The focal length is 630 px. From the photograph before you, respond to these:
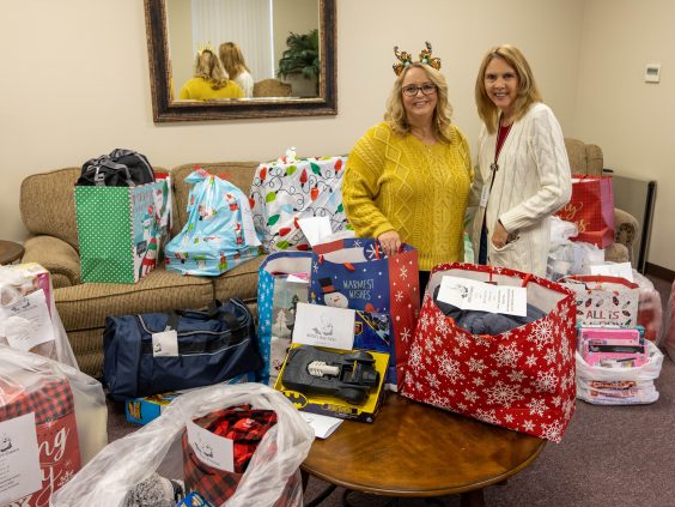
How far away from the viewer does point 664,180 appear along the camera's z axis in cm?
396

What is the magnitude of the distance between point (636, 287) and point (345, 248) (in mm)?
1803

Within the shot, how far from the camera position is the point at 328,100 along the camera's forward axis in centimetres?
387

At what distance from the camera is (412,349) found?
1.53 meters

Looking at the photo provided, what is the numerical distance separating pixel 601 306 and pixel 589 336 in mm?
209

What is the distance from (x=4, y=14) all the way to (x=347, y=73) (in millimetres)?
1839

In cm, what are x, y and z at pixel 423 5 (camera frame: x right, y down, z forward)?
(55, -159, 396)

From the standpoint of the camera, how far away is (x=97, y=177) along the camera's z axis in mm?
2843

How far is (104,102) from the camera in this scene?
11.3 ft

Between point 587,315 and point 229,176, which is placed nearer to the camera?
point 587,315

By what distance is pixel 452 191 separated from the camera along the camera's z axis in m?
2.04

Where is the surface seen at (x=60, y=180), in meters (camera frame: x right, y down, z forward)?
(-1.41, -0.38, 3.33)

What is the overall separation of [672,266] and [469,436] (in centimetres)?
323

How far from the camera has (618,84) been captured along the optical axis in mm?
4212

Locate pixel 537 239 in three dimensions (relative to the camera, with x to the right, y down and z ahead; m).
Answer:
(0.69, -0.05, 2.11)

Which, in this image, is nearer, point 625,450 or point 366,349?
point 366,349

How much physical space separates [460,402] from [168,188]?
2.23 metres

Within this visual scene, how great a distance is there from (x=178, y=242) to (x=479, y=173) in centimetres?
154

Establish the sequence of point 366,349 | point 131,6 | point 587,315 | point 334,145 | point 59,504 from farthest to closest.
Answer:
point 334,145 > point 131,6 > point 587,315 > point 366,349 > point 59,504

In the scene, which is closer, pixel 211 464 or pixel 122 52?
pixel 211 464

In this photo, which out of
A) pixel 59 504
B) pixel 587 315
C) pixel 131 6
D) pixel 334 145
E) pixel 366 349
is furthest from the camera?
pixel 334 145

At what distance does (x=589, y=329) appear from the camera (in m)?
2.74

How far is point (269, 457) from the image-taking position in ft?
4.08
